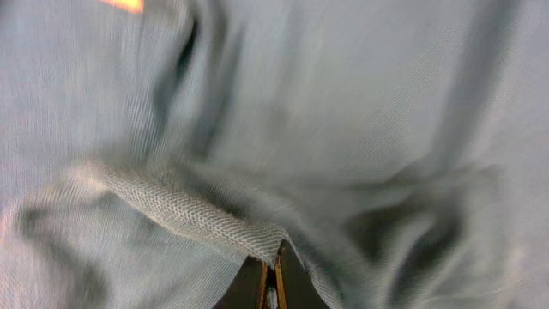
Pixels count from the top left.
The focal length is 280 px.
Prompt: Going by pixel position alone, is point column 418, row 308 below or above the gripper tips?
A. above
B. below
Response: B

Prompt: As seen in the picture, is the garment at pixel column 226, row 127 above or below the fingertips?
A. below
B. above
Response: B

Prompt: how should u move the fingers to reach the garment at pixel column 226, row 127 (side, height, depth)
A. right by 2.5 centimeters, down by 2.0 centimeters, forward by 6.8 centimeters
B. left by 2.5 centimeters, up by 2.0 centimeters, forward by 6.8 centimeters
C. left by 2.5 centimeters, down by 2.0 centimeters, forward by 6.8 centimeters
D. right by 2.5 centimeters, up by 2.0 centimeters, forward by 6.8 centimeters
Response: B

